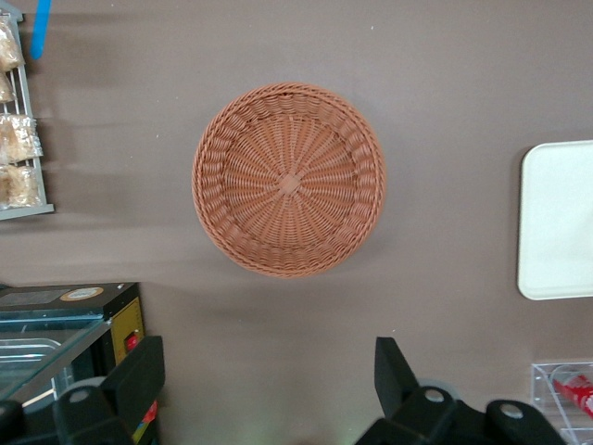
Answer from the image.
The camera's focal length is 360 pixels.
(1) How far away does the surface at column 131, row 108 sit from the point where this was shot? Measure in centimetres. A rough figure will do.
Solution: 58 centimeters.
(2) Locate any tray and estimate the distance from the camera (centimetres).
Solution: column 557, row 223, 61 centimeters
(3) Say the depth of the surface at column 94, row 56. Measure in centimetres. A rough figure will do.
Solution: 57 centimeters.
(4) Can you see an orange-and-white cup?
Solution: No.
